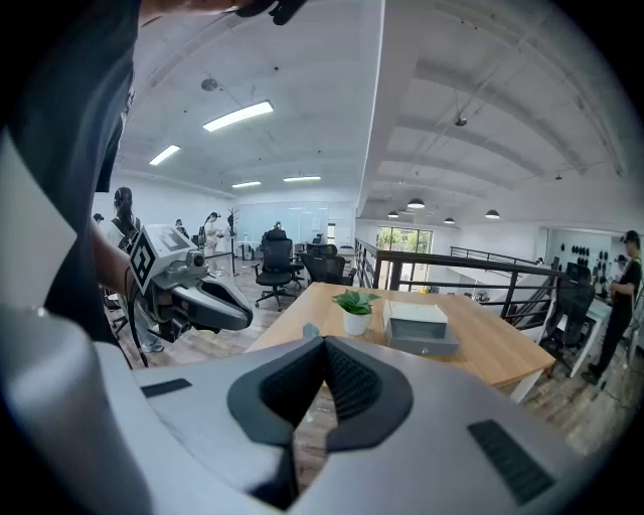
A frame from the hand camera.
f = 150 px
Query: Judge whether pixel (266,278) lies more than 100 cm away from the camera. (yes/no)
Result: Yes
Query: Judge whether pixel (428,320) lies more than 26 cm away from the camera. (yes/no)
Result: Yes
Query: Judge whether pixel (190,306) lies more than 30 cm away from the camera. (yes/no)
Result: No
Query: Judge whether pixel (370,212) lies more than 1400 cm away from the camera. (yes/no)
Result: No
Query: Judge whether pixel (197,310) lies more than 30 cm away from the camera. (yes/no)
Result: No
